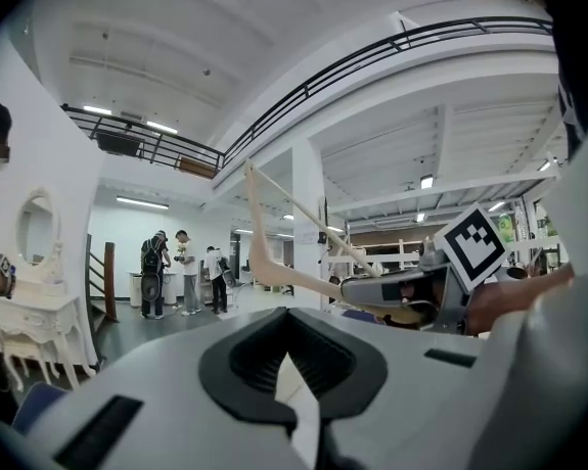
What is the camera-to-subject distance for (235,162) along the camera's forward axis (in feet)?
7.591

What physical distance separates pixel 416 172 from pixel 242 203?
12.648ft

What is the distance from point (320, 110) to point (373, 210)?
3.918 ft

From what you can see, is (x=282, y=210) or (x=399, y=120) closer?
(x=399, y=120)

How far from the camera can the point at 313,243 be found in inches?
51.57

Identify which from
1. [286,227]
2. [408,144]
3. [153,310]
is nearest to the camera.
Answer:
[408,144]

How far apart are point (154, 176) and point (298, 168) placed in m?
2.772

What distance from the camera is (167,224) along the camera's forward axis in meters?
3.279

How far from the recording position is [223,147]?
4899 millimetres

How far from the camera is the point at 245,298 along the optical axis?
4786mm

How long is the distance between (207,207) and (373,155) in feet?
12.794

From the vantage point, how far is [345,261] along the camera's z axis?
1.245 m

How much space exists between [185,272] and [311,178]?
2772 millimetres

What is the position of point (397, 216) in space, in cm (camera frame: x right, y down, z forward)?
(110.9, -20.2, 148.4)

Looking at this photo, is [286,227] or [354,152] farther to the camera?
[286,227]

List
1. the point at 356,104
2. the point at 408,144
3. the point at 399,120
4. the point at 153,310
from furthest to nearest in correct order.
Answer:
the point at 153,310 > the point at 408,144 > the point at 399,120 > the point at 356,104

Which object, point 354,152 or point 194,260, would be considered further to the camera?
point 194,260

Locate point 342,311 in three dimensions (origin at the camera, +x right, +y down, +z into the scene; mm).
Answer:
(383, 603, 1124)

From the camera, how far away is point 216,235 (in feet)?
14.290

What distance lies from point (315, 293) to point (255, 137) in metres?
2.912

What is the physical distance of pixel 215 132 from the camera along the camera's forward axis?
4.346 metres

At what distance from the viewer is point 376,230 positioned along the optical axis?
554.2 cm

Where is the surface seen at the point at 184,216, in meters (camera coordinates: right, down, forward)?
(-2.979, -0.520, 3.643)
